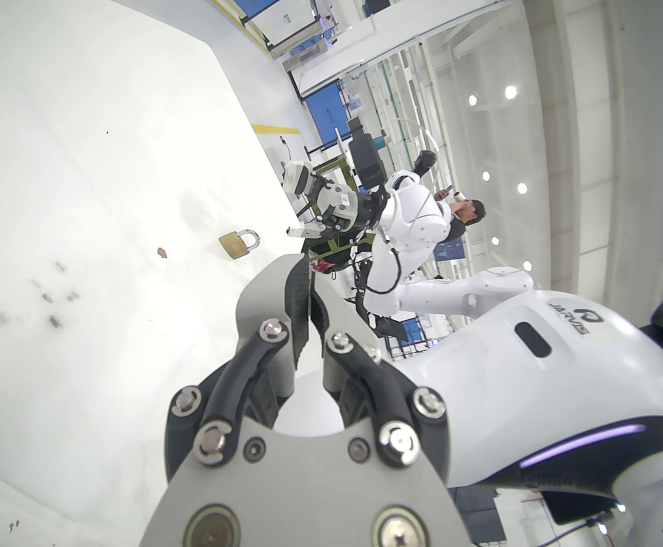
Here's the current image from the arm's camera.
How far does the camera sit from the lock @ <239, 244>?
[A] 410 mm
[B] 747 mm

[A] 410 mm

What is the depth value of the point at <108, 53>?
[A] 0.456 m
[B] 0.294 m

[B] 0.294 m

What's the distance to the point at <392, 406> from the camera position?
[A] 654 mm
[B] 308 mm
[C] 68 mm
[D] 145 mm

[C] 68 mm

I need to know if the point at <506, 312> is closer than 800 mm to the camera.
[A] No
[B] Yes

[B] Yes

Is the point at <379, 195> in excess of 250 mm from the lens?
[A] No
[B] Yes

[B] Yes

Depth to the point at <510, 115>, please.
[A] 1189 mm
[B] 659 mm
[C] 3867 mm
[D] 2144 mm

[C] 3867 mm

